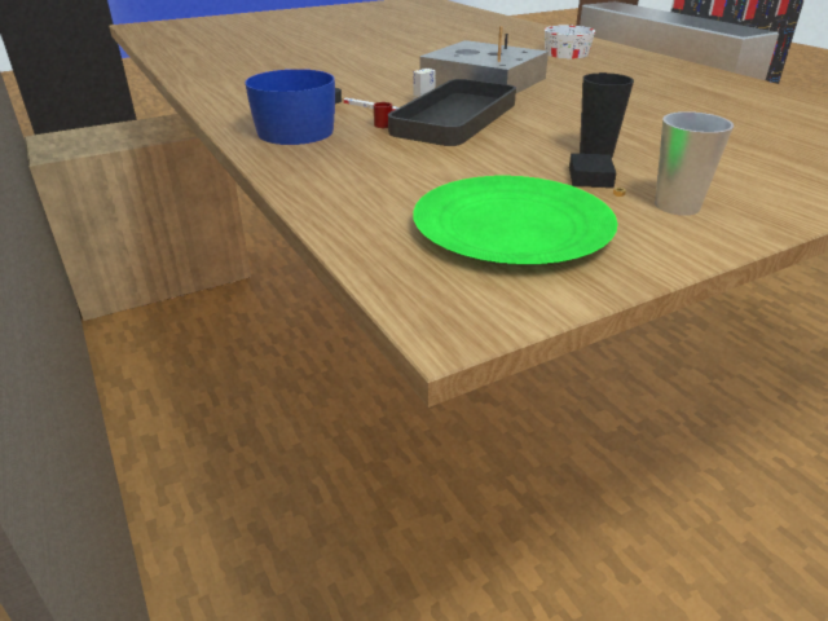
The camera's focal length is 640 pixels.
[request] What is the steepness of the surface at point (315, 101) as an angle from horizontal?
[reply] About 87 degrees.
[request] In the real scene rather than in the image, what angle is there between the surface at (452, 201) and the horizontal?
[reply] About 16 degrees.
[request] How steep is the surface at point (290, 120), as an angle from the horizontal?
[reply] About 84 degrees.
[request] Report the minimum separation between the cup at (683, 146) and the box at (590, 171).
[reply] About 2 inches.
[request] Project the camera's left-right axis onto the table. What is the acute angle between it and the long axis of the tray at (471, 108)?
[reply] About 62 degrees.
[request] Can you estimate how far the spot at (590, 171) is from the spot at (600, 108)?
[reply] About 4 inches.
